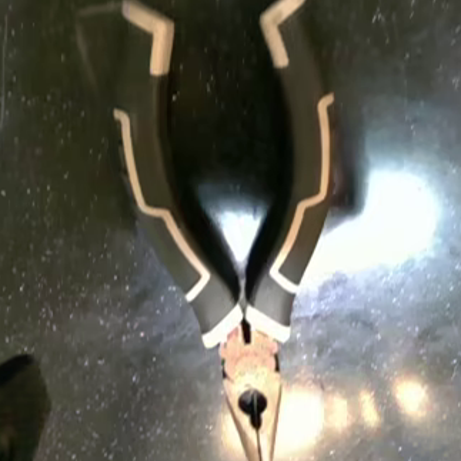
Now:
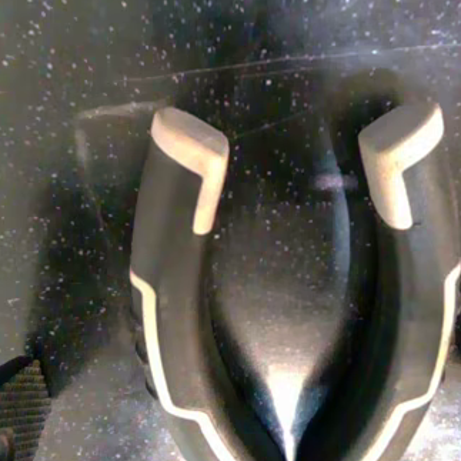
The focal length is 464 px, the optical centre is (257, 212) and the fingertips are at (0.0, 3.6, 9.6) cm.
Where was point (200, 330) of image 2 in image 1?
[165, 156]
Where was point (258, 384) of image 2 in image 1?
[215, 228]
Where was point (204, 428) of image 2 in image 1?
[169, 224]
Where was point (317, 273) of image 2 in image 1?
[246, 125]
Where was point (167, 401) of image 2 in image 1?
[142, 203]
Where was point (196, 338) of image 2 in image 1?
[162, 160]
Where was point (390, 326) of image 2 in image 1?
[290, 149]
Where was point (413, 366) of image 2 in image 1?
[305, 169]
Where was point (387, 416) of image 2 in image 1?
[293, 210]
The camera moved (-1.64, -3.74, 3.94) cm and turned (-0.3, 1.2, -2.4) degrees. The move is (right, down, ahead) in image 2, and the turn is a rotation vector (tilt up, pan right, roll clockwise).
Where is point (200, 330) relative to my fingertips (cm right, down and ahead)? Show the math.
Match in image 1: (165, 156)
Lens distortion: small
Without the rotation = (165, 156) rotated by (0.3, -1.2, 2.4) degrees = (157, 149)
Parallax in y = 149 - 330 = -181 px
Pixels from centre = 149 - 212 = -63 px
Depth = (focal length · move down - pixels from centre · move ahead) / parallax = (464 · (-3.74) - (-63) · 3.94) / (-181) = (-1735.36 - (-248.22)) / (-181) = -1487.14 / (-181) = 8.2 cm
Right of the camera = (x - centre x) · depth / focal length = (200 - 257) · 8.2 / 464 = -1.0 cm
Down from the camera = (y - centre y) · depth / focal length = (330 - 212) · 8.2 / 464 = 2.1 cm
Offset = (right, down, depth) - fingertips = (-1.0, 2.1, 8.2) - (0.0, 3.6, 9.6) = (-1.0, -1.5, -1.4) cm
Between the fingers? no
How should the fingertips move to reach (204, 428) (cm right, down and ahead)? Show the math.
Match in image 1: (169, 224)
Lens distortion: small
Without the rotation = (169, 224) rotated by (0.3, -1.2, 2.4) degrees = (159, 218)
Parallax in y = 218 - 428 = -210 px
Pixels from centre = 218 - 212 = 6 px
Depth = (focal length · move down - pixels from centre · move ahead) / parallax = (464 · (-3.74) - 6 · 3.94) / (-210) = (-1735.36 - 23.64) / (-210) = -1759 / (-210) = 8.4 cm
Right of the camera = (x - centre x) · depth / focal length = (204 - 257) · 8.4 / 464 = -1.0 cm
Down from the camera = (y - centre y) · depth / focal length = (428 - 212) · 8.4 / 464 = 3.9 cm
Offset = (right, down, depth) - fingertips = (-1.0, 3.9, 8.4) - (0.0, 3.6, 9.6) = (-1.0, 0.3, -1.2) cm
Between the fingers? yes
